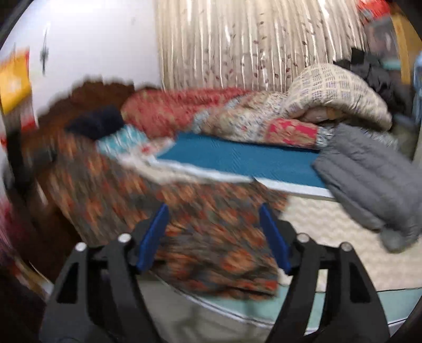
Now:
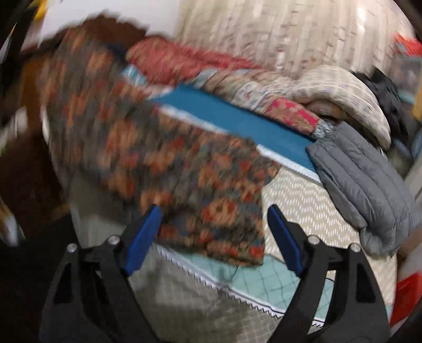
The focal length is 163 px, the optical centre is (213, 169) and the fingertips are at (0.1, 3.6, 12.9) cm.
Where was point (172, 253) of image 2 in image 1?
[201, 300]
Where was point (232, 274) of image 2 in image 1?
[254, 308]
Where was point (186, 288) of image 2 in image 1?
[217, 325]
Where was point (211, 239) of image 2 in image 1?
[230, 281]
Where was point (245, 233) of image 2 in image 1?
[258, 270]
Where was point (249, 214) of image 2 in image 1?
[262, 255]
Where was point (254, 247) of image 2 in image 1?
[270, 283]
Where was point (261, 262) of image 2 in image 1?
[277, 293]
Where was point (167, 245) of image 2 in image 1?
[195, 295]
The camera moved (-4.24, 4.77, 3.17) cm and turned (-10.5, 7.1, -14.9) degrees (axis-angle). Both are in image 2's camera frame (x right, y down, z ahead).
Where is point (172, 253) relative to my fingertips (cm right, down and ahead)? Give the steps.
Same point in image 1: (201, 300)
Lens distortion: too large to triangulate
Estimated depth ≈ 23.2 cm
Right of the camera ≈ -6.5 cm
Down from the camera ≈ 13.6 cm
From the fingertips = (right, down, depth) - fingertips = (-6.5, 13.6, 23.2) - (0.1, 3.6, 12.9) = (-6.6, 10.0, 10.3) cm
Would the fingertips close on that exact spot? no
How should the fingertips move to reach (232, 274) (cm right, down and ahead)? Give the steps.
Same point in image 1: (254, 308)
Lens distortion: significant, but it mostly cancels in the depth
With the camera's turn undone = (254, 308) rotated by (10.5, -7.1, 14.9) degrees = (201, 265)
Disparity in x = 201 - 232 = -31 px
Pixels from centre = 201 - 213 = -12 px
Depth = (focal length * move right - pixels from centre * move ahead) / disparity = (163 * (-4.24) - (-12) * 3.17) / (-31) = (-691.12 - (-38.04)) / (-31) = -653.08 / (-31) = 21.1 cm
Right of the camera ≈ 2.9 cm
Down from the camera ≈ 16.2 cm
From the fingertips = (right, down, depth) - fingertips = (2.9, 16.2, 21.1) - (0.1, 3.6, 12.9) = (2.8, 12.6, 8.2) cm
Would the fingertips close on that exact spot? no
